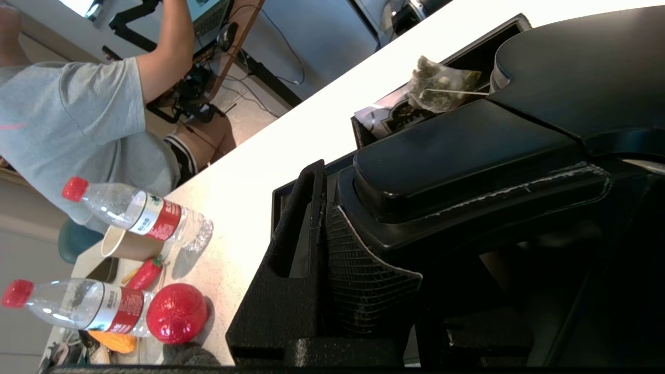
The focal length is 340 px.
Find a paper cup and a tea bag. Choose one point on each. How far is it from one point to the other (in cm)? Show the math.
Paper cup: pixel (125, 246), depth ≈ 58.0 cm
Tea bag: pixel (441, 85), depth ≈ 26.5 cm
Offset across the image ≈ 47.9 cm
Depth offset = 58.0 − 26.5 = 31.5 cm
Total distance = √(offset across the image² + depth offset²) = √(47.9² + 31.5²) = 57.3 cm
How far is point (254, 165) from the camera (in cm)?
58.7
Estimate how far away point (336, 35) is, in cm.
169.8
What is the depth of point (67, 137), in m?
0.790
